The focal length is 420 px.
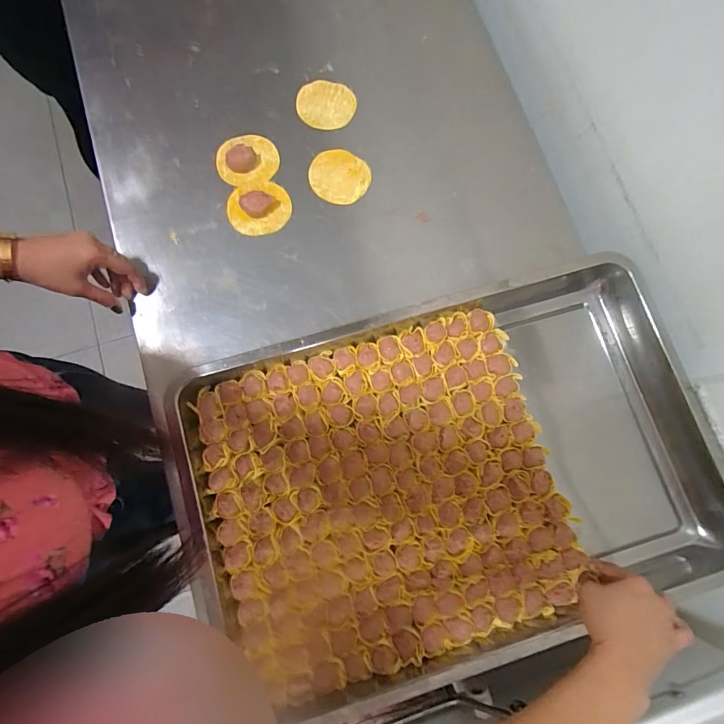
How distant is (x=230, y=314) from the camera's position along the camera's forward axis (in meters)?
0.545

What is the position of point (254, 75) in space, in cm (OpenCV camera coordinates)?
(-15.8, -41.9, 61.4)

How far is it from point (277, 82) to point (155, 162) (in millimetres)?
211

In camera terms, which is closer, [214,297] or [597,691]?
[597,691]

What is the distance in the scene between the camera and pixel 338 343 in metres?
0.510

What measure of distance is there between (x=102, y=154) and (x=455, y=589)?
713 mm

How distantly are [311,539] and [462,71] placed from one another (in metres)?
0.675

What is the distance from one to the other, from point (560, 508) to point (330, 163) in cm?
52.9

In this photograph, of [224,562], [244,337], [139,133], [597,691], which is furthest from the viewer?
[139,133]

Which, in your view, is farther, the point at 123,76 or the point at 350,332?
the point at 123,76

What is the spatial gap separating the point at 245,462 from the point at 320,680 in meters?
0.238

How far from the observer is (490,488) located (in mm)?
481

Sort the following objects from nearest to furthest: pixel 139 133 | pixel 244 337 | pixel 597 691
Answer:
1. pixel 597 691
2. pixel 244 337
3. pixel 139 133

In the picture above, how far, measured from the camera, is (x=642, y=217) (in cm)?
52.3

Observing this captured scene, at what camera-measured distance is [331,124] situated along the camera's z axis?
59.9 cm

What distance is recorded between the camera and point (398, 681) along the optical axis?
0.430 metres

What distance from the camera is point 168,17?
24.69 inches

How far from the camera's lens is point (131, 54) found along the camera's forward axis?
0.617 m

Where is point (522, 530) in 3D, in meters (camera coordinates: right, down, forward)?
(0.182, 0.192, 0.477)

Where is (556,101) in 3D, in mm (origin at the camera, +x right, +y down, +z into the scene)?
(277, -370, 596)

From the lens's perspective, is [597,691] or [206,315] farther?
[206,315]

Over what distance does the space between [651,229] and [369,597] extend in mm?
549

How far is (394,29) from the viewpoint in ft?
2.048
